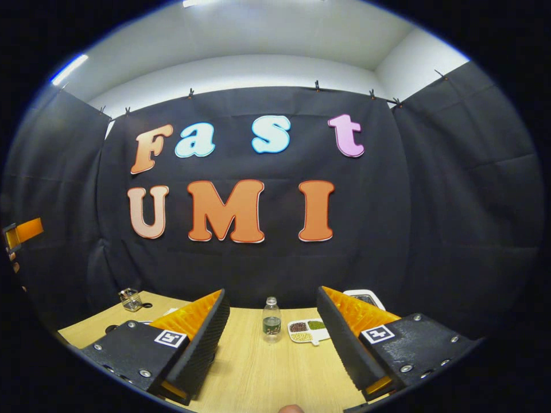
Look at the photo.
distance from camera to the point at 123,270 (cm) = 70.3
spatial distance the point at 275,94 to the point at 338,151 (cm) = 51.4
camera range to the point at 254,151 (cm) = 81.3
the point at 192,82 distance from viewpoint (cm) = 99.2
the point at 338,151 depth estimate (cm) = 83.9
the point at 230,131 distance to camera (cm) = 82.2
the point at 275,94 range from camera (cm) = 85.8
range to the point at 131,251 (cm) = 73.9
